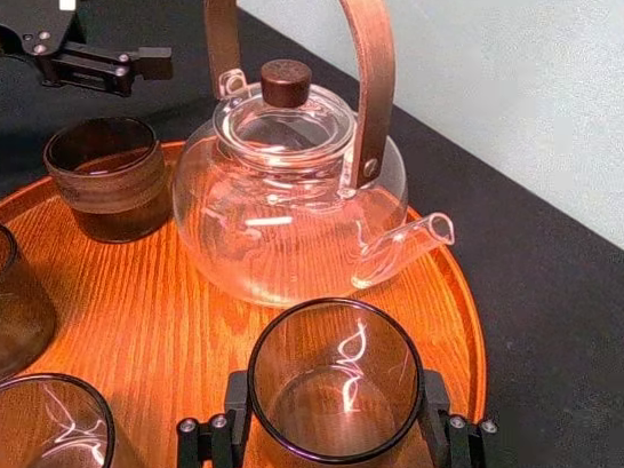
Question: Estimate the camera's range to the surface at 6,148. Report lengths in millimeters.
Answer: 399 mm

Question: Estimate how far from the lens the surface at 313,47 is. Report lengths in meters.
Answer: 0.565 m

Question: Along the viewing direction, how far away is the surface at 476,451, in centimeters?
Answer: 14.5 cm

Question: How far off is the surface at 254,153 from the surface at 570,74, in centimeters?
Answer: 23.2 cm

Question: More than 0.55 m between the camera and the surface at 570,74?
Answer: No

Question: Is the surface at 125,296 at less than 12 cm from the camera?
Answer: No

